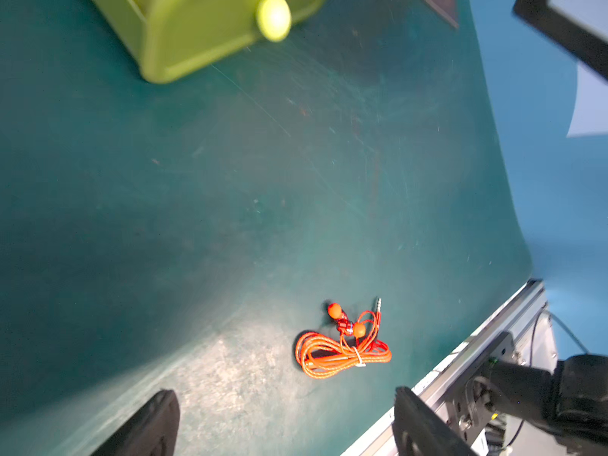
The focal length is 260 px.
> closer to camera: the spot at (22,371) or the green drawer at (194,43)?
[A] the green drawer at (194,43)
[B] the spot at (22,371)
[B]
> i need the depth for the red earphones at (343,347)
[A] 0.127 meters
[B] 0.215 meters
[B]
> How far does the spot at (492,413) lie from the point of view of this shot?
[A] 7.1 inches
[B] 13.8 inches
[B]
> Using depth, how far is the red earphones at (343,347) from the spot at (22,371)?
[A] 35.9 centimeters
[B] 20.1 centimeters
[B]
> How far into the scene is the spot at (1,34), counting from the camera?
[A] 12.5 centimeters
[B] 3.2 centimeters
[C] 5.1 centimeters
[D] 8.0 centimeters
[A]
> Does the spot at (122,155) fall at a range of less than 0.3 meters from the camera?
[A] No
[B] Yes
[B]
